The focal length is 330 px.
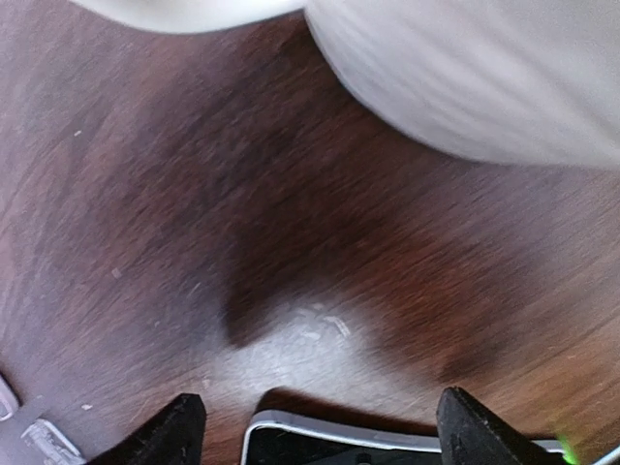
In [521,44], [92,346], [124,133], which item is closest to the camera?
[521,44]

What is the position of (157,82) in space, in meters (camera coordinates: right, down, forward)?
(-0.049, -0.046, 0.088)

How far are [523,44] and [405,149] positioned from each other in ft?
0.158

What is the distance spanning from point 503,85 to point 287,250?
0.077 metres

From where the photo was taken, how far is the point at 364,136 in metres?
0.085

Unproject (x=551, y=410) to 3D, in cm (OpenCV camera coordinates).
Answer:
(10.0, 7.6, 9.9)

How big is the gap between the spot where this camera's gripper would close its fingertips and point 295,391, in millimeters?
20

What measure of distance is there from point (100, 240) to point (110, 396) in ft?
0.288

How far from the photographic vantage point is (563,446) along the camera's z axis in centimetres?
10.2

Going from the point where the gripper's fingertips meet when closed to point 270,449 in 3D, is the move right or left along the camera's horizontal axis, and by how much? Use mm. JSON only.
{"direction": "left", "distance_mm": 19}

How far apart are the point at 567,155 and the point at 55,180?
0.181 m

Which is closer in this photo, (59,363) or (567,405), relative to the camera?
(567,405)

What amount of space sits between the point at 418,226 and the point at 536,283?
4.5 centimetres

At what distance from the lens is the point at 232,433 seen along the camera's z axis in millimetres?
122

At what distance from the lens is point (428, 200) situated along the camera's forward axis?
0.087m

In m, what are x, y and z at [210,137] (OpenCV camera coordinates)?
(-0.030, -0.027, 0.090)

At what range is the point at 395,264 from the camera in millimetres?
93

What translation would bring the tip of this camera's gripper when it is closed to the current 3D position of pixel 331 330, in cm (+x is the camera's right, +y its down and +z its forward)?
(0.4, -2.3, 0.9)

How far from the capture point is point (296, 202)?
0.301 feet

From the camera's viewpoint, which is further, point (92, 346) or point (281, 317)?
point (92, 346)

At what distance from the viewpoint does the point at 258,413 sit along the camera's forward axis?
11.3 centimetres

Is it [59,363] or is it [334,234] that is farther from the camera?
[59,363]

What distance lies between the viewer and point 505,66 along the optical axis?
0.070 meters

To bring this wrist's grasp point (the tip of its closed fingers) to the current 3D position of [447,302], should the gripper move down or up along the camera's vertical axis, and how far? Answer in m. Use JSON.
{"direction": "up", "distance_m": 0.032}

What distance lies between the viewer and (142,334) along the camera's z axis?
0.114 meters

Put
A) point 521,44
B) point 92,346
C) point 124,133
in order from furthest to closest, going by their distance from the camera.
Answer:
point 92,346, point 124,133, point 521,44
